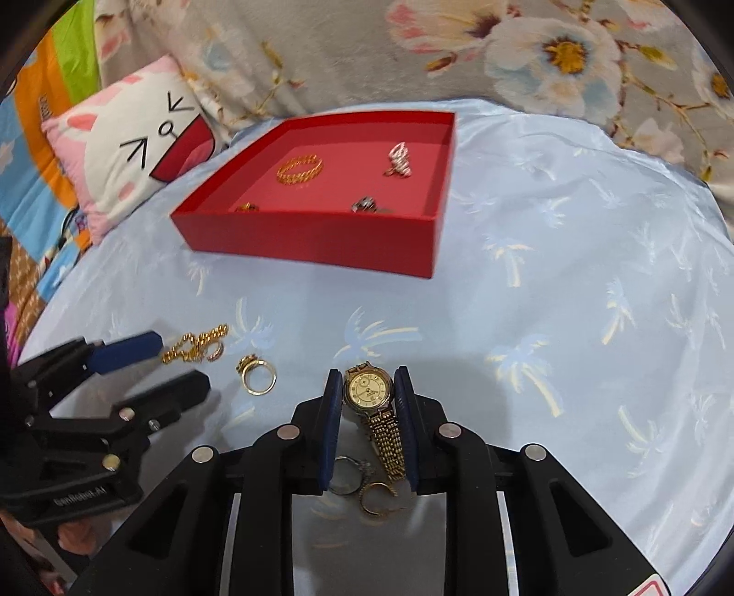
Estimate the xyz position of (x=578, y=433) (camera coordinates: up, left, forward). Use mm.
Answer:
(-65, -110, 108)

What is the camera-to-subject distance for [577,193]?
0.713 ft

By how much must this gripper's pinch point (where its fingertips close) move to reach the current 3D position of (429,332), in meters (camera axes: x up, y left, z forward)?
(0.023, -0.034, 0.031)

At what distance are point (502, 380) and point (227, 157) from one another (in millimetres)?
492

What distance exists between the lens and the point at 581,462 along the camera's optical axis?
0.322 ft

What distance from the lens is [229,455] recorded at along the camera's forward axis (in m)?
0.068

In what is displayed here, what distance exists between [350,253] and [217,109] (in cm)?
59.8

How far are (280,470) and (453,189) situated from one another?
26.9cm

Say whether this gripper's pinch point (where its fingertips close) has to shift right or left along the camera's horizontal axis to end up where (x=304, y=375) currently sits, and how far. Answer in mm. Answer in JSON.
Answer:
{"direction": "left", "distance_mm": 37}

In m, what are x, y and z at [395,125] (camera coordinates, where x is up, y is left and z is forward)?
(0.235, -0.035, 0.310)

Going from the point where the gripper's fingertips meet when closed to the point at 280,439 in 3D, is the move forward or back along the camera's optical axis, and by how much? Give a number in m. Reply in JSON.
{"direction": "back", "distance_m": 0.058}

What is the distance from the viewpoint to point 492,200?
0.766ft

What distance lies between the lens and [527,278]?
17.4cm

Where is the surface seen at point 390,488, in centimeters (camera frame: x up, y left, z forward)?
(-8.1, -1.0, 10.9)

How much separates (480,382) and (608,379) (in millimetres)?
86

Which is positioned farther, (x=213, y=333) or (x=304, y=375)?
(x=213, y=333)

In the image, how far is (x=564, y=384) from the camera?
0.126 m

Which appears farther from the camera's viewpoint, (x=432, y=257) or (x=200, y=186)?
(x=200, y=186)

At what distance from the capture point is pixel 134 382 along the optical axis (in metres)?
0.159

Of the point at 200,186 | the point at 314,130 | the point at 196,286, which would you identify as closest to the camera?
the point at 196,286

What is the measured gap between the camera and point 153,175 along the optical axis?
1.279ft

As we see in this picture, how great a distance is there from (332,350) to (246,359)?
52mm

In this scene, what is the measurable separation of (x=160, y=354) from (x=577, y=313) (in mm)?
299

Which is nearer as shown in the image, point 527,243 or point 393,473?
point 393,473

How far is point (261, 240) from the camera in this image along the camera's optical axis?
8.01 inches

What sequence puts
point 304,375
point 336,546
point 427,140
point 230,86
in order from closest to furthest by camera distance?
point 336,546
point 304,375
point 427,140
point 230,86

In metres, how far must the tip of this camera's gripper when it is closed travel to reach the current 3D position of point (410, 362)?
0.031
